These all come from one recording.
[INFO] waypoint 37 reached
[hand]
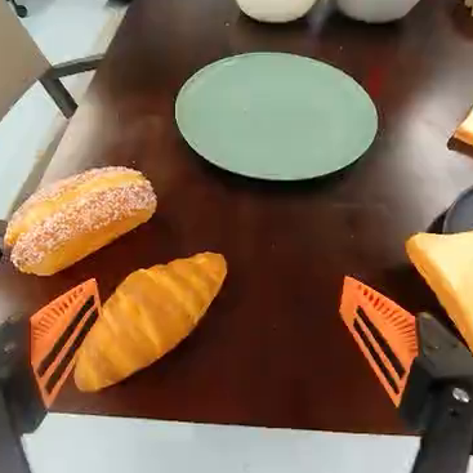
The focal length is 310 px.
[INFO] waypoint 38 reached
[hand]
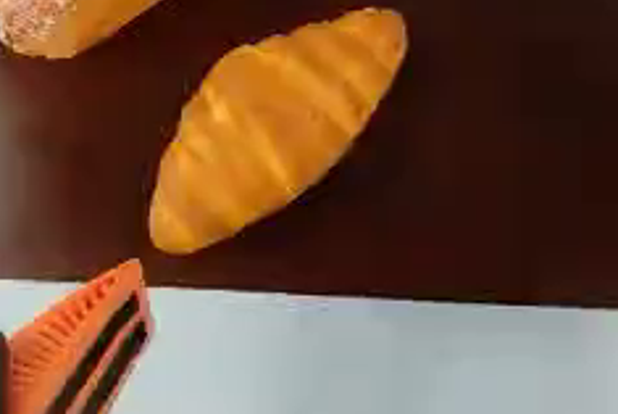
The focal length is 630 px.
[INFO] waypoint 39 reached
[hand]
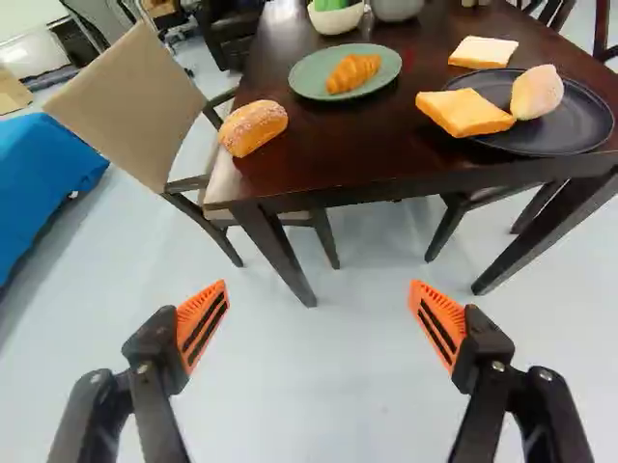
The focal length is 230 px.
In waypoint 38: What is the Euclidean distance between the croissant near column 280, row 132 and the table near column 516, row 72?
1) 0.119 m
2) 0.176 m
1
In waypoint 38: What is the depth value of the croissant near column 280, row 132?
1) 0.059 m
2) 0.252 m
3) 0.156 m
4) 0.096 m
2
